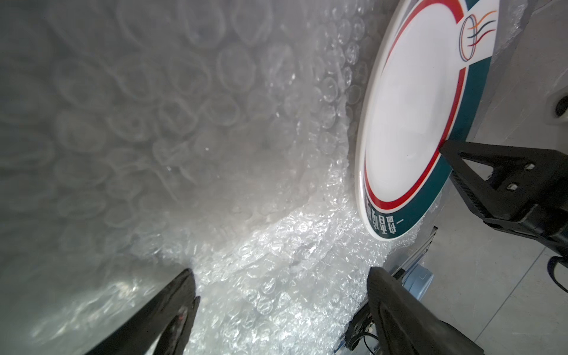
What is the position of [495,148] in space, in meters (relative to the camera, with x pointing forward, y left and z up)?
(0.195, -0.210, 0.022)

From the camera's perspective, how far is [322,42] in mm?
92

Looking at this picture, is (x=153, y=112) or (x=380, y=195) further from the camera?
(x=380, y=195)

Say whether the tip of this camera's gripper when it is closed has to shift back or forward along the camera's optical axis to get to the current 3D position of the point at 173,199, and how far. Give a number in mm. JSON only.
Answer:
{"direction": "back", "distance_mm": 19}

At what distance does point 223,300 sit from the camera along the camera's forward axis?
0.366ft

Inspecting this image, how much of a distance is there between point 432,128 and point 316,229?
0.518 ft

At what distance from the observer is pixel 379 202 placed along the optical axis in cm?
17.6

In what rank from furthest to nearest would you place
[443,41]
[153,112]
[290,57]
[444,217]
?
[444,217]
[443,41]
[290,57]
[153,112]

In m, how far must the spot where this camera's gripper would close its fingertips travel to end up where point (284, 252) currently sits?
0.04

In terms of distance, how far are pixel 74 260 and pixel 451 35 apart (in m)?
0.26

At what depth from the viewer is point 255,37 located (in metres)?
0.07

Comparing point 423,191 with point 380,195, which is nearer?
point 380,195

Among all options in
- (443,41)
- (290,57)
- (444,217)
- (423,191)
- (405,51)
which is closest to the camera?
(290,57)

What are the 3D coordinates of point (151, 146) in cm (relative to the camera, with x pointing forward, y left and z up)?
(6.5, 4.3, 0.8)

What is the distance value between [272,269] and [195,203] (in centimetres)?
7.4

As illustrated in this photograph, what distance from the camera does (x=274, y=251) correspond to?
0.410ft

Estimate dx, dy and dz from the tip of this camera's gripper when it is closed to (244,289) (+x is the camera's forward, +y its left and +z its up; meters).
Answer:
(0.025, 0.023, -0.016)

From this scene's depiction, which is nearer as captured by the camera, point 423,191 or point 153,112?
point 153,112

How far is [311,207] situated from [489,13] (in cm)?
22.6

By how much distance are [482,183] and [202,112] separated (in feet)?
0.82

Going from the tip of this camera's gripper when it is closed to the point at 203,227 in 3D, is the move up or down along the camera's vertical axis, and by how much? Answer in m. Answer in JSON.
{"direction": "up", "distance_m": 0.028}

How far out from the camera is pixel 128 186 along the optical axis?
0.214ft

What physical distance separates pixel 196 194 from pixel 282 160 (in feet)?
0.14

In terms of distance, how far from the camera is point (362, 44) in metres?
0.11

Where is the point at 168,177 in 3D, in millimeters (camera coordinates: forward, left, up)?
(72, 41, -1)

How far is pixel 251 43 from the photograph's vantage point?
0.239ft

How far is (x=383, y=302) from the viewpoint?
8.3 cm
